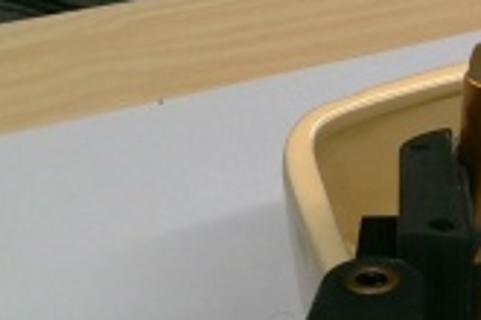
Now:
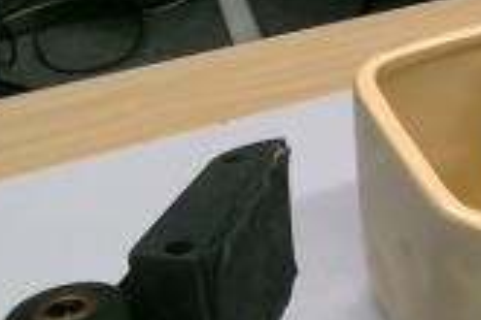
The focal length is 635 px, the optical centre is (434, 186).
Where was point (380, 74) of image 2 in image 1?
[321, 135]
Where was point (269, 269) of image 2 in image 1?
on the gripper
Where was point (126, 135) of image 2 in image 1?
[48, 102]
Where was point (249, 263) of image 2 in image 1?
on the gripper
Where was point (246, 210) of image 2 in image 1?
on the gripper
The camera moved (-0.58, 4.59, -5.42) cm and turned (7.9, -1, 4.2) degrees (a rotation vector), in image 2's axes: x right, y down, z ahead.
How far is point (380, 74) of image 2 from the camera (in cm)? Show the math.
Match in image 1: (321, 135)
Lens distortion: small
Without the rotation = (321, 135) rotated by (-7.9, 1, -4.2) degrees = (332, 231)
Disparity in y = 231 - 74 = 157 px
Pixels from centre = 231 - 186 = 45 px
Depth = (focal length * move down - pixels from centre * move ahead) / disparity = (635 * 4.59 - 45 * (-5.42)) / 157 = (2914.65 - (-243.9)) / 157 = 3158.55 / 157 = 20.1 cm
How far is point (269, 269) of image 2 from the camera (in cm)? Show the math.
Match in image 1: it moves with the camera, so can't triangulate
Depth ≈ 9.3 cm
